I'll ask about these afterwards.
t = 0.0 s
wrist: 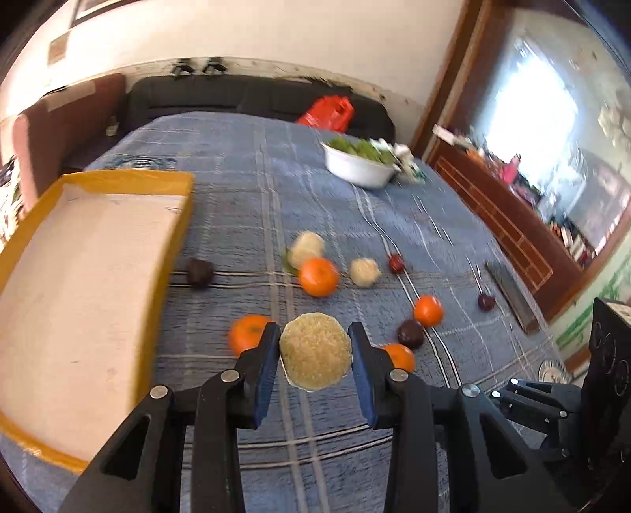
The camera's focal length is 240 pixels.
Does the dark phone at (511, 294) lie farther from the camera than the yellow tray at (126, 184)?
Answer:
Yep
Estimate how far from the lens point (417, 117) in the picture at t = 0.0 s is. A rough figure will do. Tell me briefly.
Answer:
Estimated at 160cm.
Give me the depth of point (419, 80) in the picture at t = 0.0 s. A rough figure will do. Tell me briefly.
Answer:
Point (419, 80) in the picture at t = 0.0 s sits about 138cm away.
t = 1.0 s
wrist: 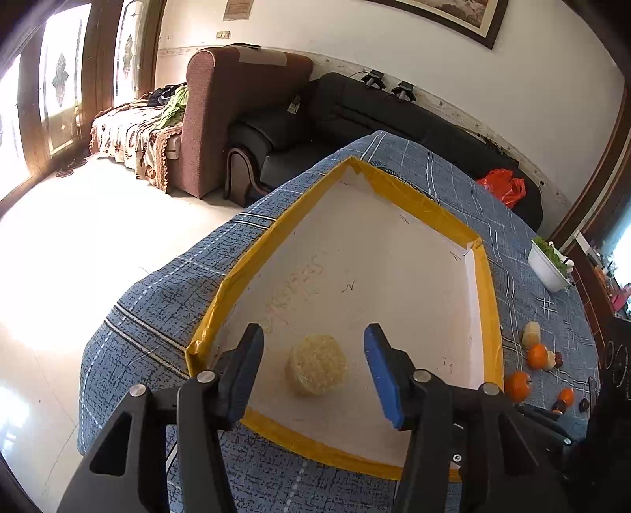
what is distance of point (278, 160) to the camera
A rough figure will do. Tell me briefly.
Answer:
I'd estimate 115cm.
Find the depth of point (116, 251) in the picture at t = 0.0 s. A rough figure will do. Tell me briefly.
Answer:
The camera is 19cm from point (116, 251) in the picture at t = 0.0 s.
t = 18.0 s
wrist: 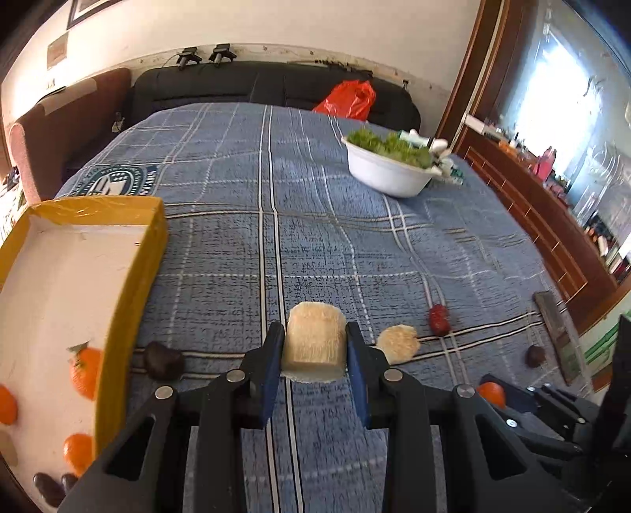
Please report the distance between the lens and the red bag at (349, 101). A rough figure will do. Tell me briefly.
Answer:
85cm from the camera.
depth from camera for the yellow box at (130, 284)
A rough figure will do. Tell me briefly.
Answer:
Estimated at 13cm.
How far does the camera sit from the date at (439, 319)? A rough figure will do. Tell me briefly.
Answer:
Its depth is about 19cm.
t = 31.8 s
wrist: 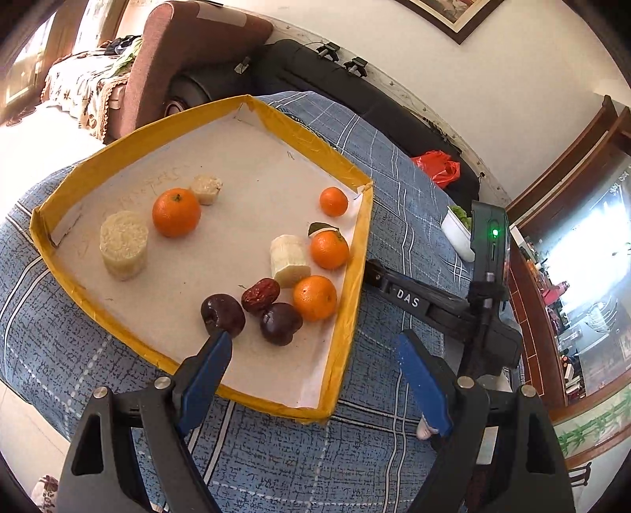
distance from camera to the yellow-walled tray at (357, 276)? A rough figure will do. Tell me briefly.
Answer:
Looks like 20cm.
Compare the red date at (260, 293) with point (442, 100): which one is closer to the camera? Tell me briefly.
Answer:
That's the red date at (260, 293).
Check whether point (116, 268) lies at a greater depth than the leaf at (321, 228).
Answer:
Nope
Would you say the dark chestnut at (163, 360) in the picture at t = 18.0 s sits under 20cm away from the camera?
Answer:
Yep
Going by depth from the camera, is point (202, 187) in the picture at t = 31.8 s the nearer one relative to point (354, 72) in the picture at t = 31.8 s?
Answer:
Yep
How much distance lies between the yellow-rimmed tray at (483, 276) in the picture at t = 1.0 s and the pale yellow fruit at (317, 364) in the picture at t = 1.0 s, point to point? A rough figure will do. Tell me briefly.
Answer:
Close to 25cm.
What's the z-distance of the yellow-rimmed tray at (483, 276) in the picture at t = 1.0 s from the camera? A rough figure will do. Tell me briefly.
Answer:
25cm or so.
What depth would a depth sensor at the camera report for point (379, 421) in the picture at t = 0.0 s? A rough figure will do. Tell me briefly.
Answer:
Roughly 7cm from the viewpoint.
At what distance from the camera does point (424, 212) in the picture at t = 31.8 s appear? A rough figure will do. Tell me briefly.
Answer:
Point (424, 212) in the picture at t = 31.8 s sits about 46cm away.
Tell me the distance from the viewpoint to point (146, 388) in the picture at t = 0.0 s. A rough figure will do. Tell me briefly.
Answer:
Point (146, 388) in the picture at t = 0.0 s sits about 12cm away.
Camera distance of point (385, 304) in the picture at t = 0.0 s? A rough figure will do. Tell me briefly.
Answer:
Somewhere near 25cm.
